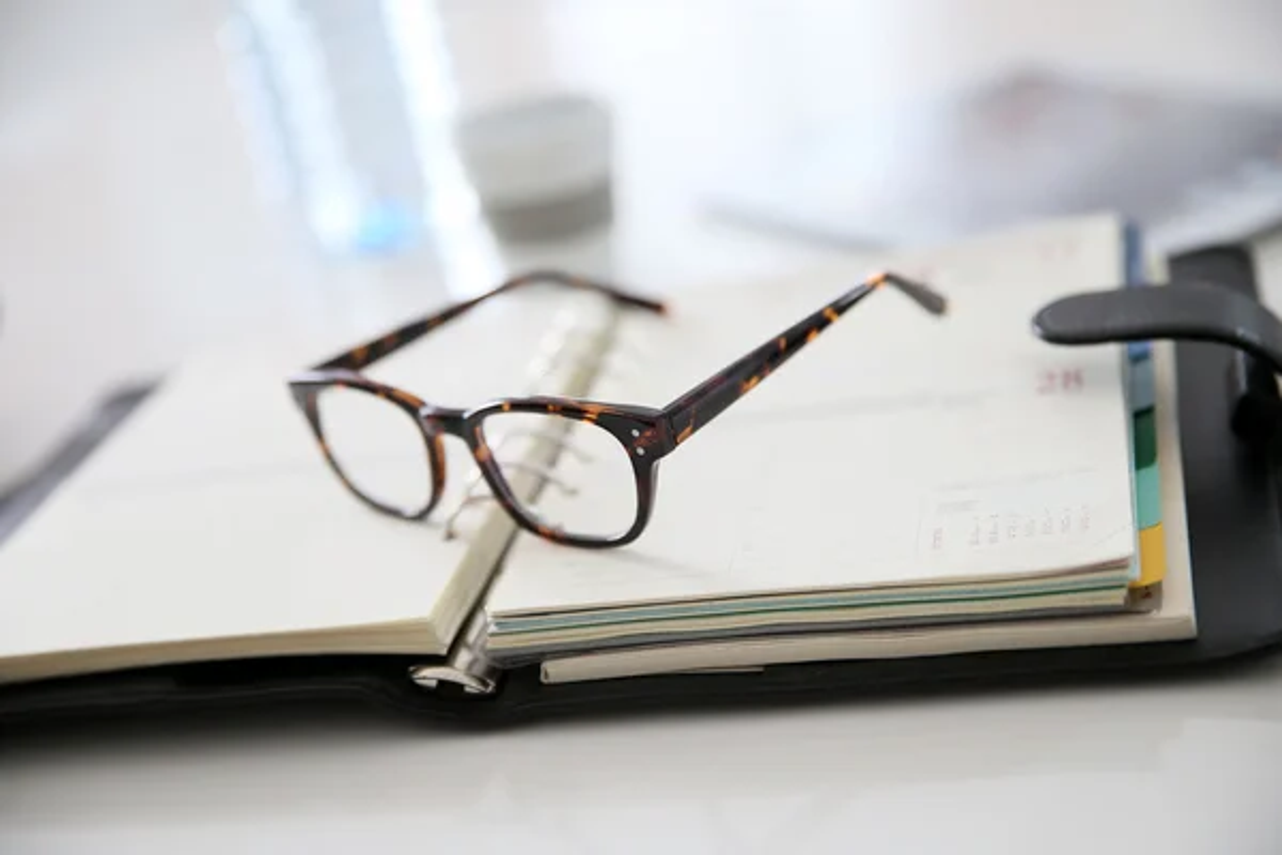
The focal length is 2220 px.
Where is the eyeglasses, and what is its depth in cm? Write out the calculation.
Pixel: (565, 426)
Edge pixels: (327, 452), (943, 311)
Size in the image = √((943 - 327)² + (452 - 311)²) = 632 px
Real size ≈ 20.4 cm
Depth = focal length · real size / size in the image = 2220 · 20.4 / 632 = 71.7 cm
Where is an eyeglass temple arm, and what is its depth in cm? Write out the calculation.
Pixel: (468, 304)
Edge pixels: (315, 368), (657, 300)
Size in the image = √((657 - 315)² + (368 - 300)²) = 349 px
Real size ≈ 11.9 cm
Depth = focal length · real size / size in the image = 2220 · 11.9 / 349 = 75.7 cm
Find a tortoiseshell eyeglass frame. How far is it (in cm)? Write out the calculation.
Pixel: (616, 420)
Edge pixels: (315, 432), (943, 311)
Size in the image = √((943 - 315)² + (432 - 311)²) = 640 px
Real size ≈ 19.2 cm
Depth = focal length · real size / size in the image = 2220 · 19.2 / 640 = 66.6 cm
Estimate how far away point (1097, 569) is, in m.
0.596
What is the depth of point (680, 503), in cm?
67.8
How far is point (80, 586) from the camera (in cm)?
71.2
